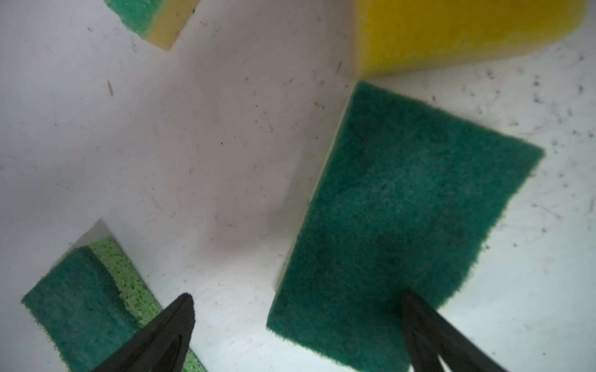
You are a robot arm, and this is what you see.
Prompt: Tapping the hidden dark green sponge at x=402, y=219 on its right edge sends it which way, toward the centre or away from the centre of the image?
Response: toward the centre

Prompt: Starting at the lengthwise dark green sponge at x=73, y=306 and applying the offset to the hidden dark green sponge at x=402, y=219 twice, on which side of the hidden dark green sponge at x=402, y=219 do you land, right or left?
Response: right

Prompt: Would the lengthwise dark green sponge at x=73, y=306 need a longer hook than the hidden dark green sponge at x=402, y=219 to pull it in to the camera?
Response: yes

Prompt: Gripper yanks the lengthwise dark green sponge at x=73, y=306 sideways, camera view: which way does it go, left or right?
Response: right

